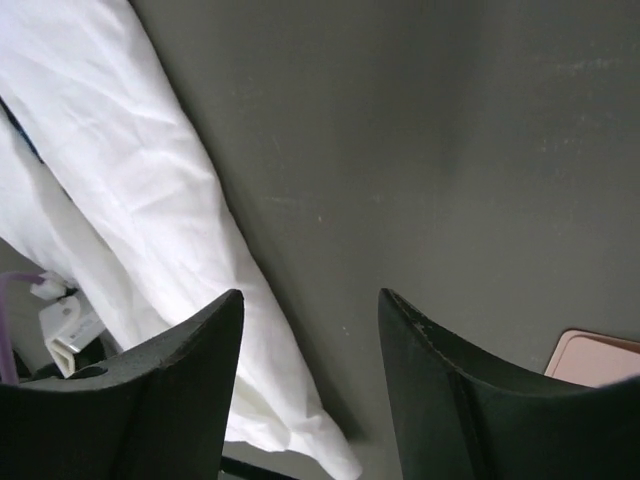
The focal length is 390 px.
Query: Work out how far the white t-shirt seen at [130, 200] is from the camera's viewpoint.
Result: 23.2 centimeters
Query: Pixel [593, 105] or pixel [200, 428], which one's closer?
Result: pixel [200, 428]
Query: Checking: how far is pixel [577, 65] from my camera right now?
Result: 14.0 centimeters
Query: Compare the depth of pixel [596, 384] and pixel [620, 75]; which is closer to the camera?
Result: pixel [620, 75]
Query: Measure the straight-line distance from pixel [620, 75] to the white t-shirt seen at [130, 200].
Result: 24.2 centimeters
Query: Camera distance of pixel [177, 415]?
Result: 7.7 centimeters
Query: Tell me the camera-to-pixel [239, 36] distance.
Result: 17.6 centimeters
